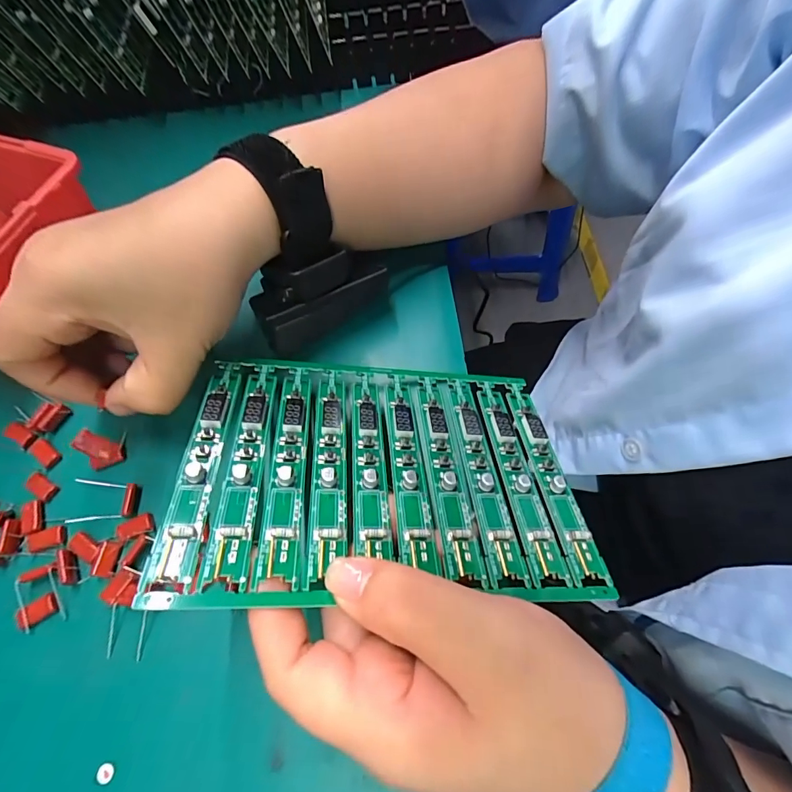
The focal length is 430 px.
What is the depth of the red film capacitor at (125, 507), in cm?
21.6
